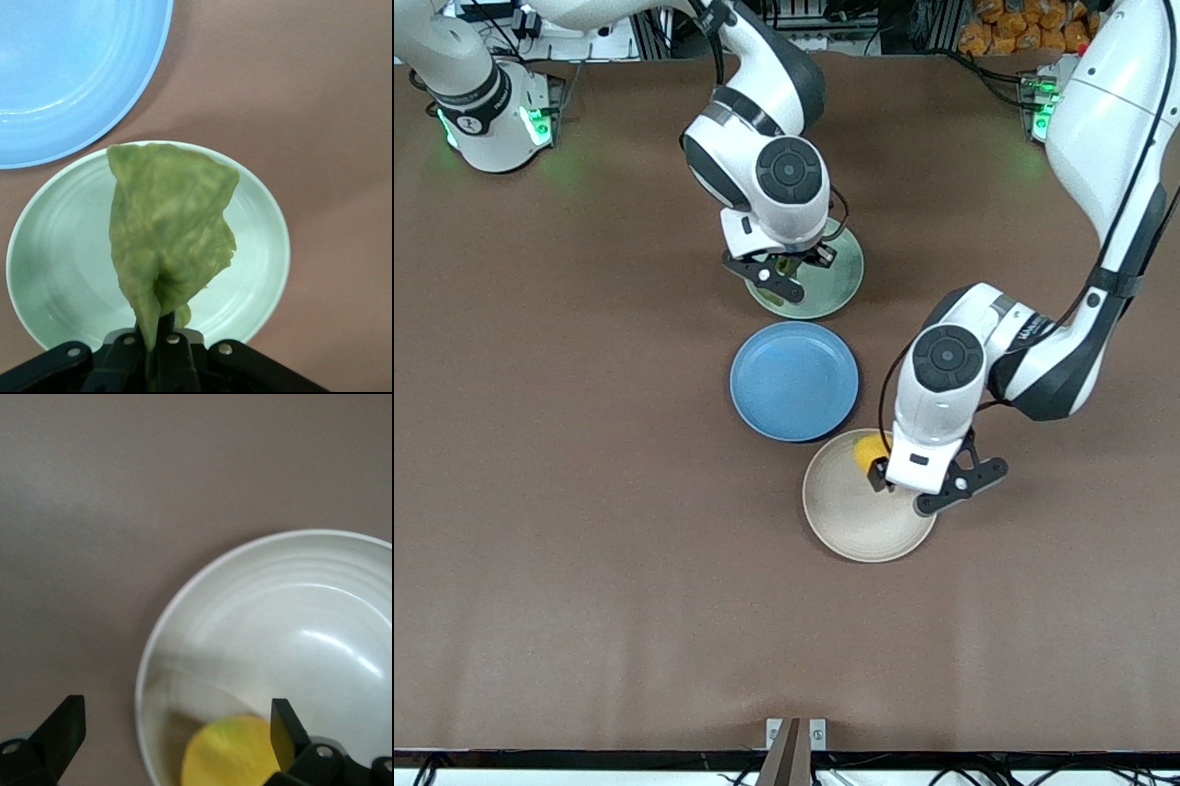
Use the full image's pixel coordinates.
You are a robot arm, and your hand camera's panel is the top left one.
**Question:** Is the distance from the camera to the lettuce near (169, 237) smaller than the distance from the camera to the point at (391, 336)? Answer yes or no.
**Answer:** Yes

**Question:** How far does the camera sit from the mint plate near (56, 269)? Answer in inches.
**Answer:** About 8.7 inches from the camera.

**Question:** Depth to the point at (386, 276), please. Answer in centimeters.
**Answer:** 29.6 centimeters, roughly.

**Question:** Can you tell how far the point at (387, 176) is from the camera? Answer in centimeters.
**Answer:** I'd estimate 25.8 centimeters.

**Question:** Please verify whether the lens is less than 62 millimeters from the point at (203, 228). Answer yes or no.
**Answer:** No

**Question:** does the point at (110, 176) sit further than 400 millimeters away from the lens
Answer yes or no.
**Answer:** No

